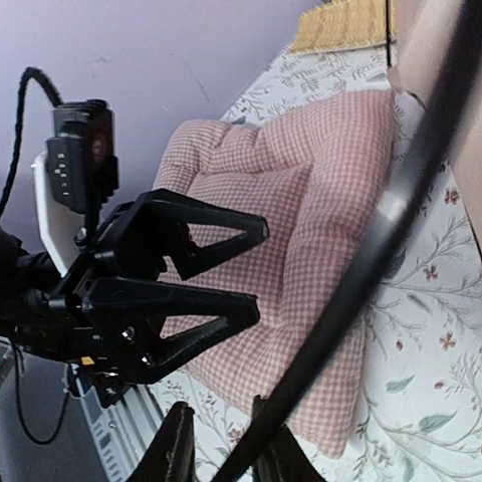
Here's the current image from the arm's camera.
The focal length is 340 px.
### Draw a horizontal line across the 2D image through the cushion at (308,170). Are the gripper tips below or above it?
Below.

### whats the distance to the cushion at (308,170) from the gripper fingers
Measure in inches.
About 11.8 inches.

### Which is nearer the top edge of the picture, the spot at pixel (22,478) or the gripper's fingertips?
The gripper's fingertips.

